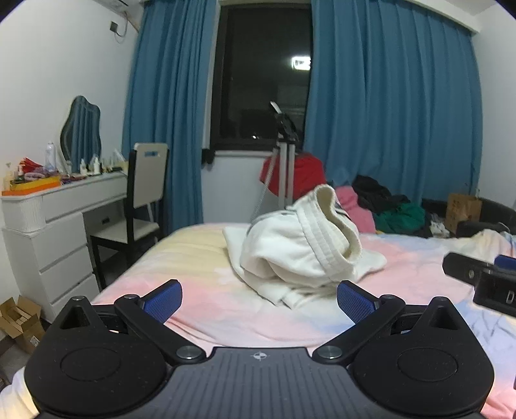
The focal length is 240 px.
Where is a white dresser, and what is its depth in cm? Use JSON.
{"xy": [61, 231], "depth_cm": 90.0}
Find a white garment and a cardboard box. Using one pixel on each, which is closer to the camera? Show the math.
White garment: pixel (294, 255), depth: about 46.8 cm
Cardboard box: pixel (463, 207), depth: about 135.2 cm
Depths: 46.8 < 135.2
Closer: white garment
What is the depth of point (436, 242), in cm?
68.8
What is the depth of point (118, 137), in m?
1.79
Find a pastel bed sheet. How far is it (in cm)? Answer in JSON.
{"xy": [221, 312], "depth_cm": 41.1}
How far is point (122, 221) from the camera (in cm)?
166.2
